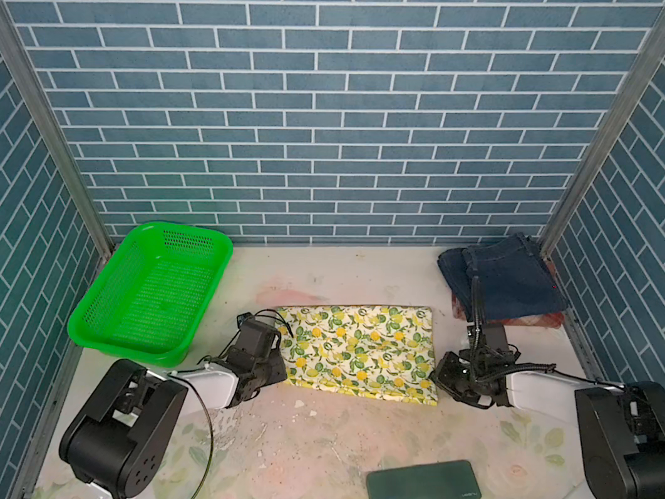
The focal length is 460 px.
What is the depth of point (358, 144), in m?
1.044
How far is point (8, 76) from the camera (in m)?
0.886
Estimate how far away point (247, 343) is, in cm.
78.1
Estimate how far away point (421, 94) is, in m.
0.955
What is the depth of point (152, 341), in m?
1.044
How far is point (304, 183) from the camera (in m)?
1.124
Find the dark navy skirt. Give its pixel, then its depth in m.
(512, 277), 1.094 m
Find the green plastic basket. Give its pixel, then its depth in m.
(151, 299), 1.126 m
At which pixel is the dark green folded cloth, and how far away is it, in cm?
(450, 483), 84.2 cm
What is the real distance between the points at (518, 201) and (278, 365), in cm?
75.7
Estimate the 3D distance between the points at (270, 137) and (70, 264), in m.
0.567
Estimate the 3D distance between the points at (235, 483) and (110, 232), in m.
0.762
